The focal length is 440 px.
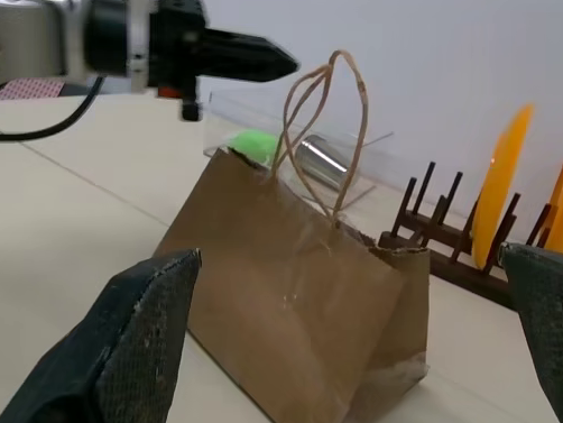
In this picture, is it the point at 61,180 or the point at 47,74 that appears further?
the point at 61,180

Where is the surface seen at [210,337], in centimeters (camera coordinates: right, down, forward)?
(-4.9, 8.8, 30.8)

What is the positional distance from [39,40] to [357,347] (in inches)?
9.85

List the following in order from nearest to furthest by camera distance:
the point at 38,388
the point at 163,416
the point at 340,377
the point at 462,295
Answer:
1. the point at 38,388
2. the point at 163,416
3. the point at 340,377
4. the point at 462,295

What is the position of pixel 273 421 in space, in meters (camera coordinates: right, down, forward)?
(-0.005, 0.132, 0.274)

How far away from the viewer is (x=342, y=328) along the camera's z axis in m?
0.244

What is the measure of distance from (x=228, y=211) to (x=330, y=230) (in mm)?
90

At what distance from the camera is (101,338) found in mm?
65

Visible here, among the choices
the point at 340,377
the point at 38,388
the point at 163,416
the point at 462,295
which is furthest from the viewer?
the point at 462,295

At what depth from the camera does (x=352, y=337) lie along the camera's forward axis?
0.783ft

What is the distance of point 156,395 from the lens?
7.6cm

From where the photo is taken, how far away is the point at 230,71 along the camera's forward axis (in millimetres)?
299

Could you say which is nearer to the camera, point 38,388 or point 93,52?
point 38,388

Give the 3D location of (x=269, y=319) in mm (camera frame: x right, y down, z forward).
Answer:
(-7, 68, 279)

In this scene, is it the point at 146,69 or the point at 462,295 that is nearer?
the point at 146,69

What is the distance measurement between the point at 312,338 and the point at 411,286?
0.212 ft

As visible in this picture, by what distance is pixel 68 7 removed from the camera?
26.2 cm

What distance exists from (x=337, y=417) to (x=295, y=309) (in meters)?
0.066

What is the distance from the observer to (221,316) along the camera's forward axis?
304 millimetres

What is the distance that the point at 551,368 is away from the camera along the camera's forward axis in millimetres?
78

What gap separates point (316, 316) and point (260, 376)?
0.055 metres

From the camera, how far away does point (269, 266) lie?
0.290 m

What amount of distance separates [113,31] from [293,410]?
25.1 cm
